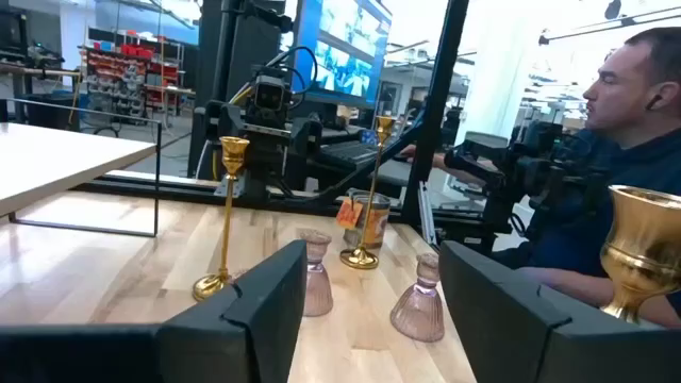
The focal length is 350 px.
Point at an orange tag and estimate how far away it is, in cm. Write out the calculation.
Pixel: (351, 209)
Endpoints: (343, 227), (353, 202)
Size in pixels = √((353 - 343)² + (227 - 202)²) = 27 px
True size ≈ 4.4 cm
Depth = focal length × true size / size in pixels = 350 × 4.4 / 27 = 57.0 cm
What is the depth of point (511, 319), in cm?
6.9
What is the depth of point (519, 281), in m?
0.077
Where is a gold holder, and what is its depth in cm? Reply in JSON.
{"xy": [209, 285], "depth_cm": 36.8}
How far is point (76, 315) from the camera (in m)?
0.298
